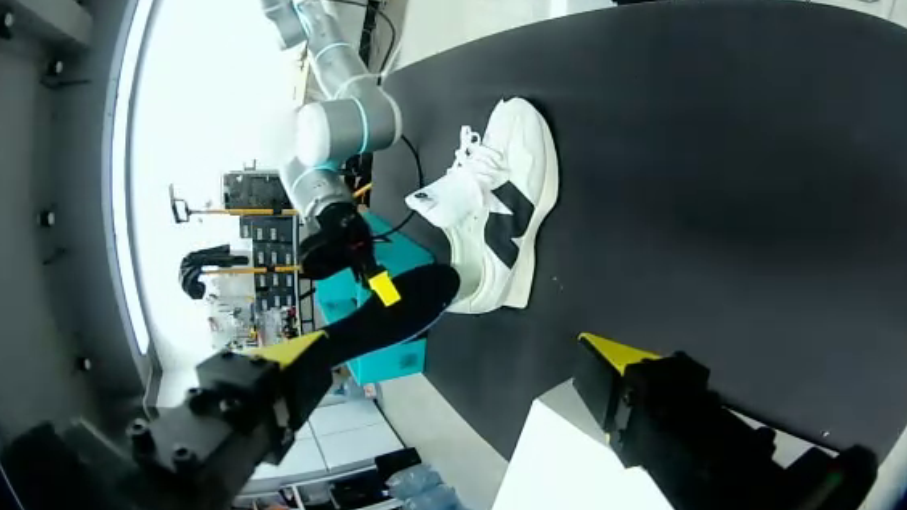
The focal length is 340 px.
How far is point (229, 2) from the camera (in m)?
2.260
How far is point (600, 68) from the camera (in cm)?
34.4
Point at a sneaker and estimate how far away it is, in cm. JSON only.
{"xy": [497, 205], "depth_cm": 40.2}
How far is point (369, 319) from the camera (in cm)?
39.3
